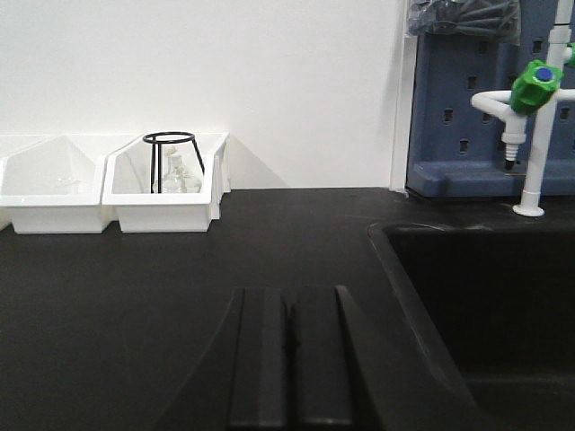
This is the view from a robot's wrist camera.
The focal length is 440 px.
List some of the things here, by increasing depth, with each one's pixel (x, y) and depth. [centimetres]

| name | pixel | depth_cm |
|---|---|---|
| white lab faucet | [494, 103] | 57.5 |
| gray plastic bag | [499, 21] | 68.6 |
| white plastic tray | [127, 183] | 69.6 |
| black sink | [501, 301] | 70.1 |
| clear glass bottle | [178, 179] | 73.3 |
| white plastic tray | [54, 185] | 77.0 |
| blue pegboard | [456, 149] | 82.3 |

